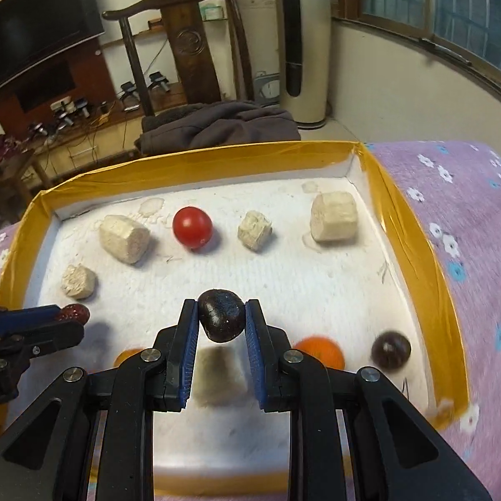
The real width of the tomato is roughly 3.2 centimetres.
Between the dark round fruit and the tomato, the one lying at greater depth is the tomato.
